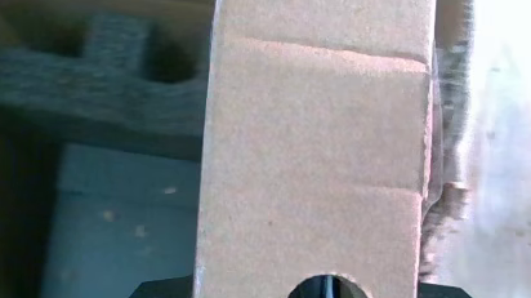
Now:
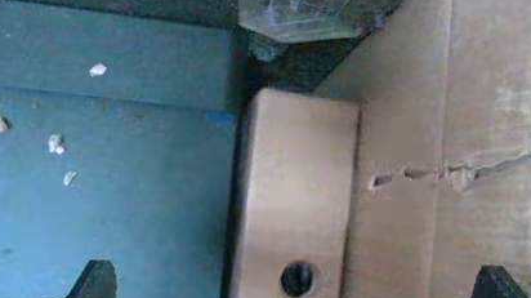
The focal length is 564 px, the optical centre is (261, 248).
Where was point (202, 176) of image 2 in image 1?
hidden
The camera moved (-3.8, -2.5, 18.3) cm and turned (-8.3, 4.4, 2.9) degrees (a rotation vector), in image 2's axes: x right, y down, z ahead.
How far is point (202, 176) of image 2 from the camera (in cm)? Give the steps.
In image 1: hidden, so can't triangulate
Depth ~ 30.2 cm
